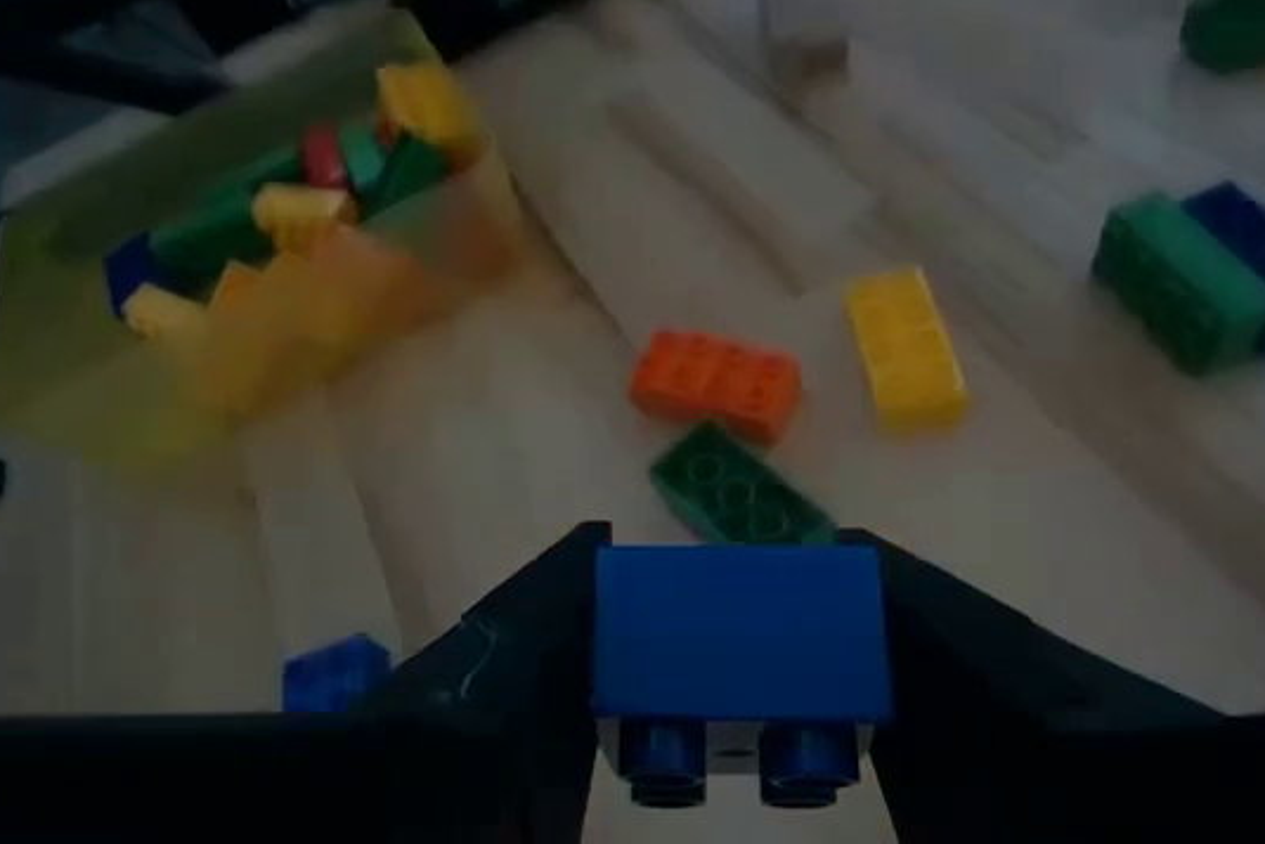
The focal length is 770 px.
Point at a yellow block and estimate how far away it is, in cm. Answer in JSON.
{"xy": [916, 374], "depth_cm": 28.0}
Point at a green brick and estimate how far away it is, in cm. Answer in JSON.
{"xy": [1183, 284], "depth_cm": 26.4}
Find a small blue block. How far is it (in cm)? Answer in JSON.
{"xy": [332, 674], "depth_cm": 26.8}
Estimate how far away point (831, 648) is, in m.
0.08
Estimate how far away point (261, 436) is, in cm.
37.4
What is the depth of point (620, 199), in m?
0.40
